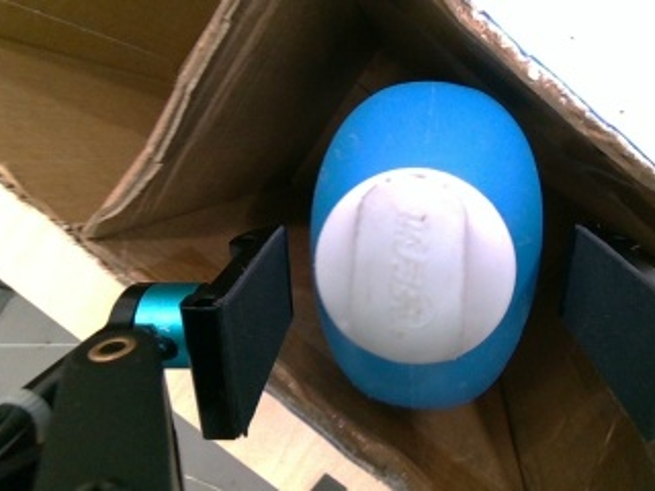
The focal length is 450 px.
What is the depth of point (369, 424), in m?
0.125
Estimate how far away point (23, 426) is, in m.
0.061
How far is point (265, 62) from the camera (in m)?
0.126
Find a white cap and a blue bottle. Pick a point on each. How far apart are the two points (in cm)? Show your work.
White cap: pixel (402, 221), depth ≈ 7.4 cm
Blue bottle: pixel (469, 211), depth ≈ 8.1 cm
Gap in the image plane ≈ 1.3 cm
Depth gap = 8.1 - 7.4 = 0.7 cm
Total distance = √(gap in the image plane² + depth gap²) = √(1.3² + 0.7²) = 1.5 cm
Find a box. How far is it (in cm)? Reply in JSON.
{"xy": [76, 80], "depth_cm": 18.0}
